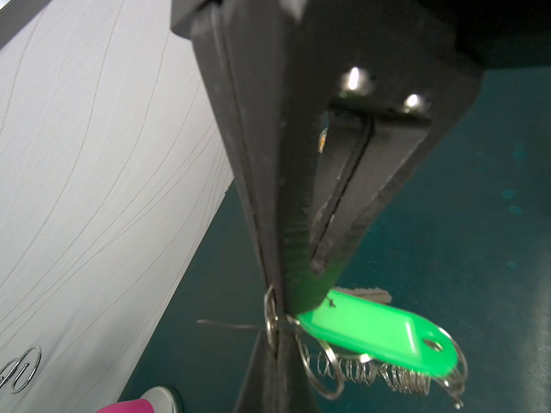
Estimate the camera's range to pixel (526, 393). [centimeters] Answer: The range from the camera to pixel (526, 393) is 31.4 centimeters.
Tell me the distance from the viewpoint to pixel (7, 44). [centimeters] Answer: The estimated depth of pixel (7, 44) from the camera is 42.6 centimeters.
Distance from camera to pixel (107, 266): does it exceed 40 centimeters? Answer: Yes
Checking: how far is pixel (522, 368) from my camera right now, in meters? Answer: Seen from the camera, pixel (522, 368) lies at a depth of 0.324 meters.
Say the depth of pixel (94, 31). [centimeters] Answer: In camera coordinates, pixel (94, 31) has a depth of 51.5 centimeters.
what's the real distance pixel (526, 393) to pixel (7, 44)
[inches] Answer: The distance separating pixel (526, 393) and pixel (7, 44) is roughly 34.9 inches.
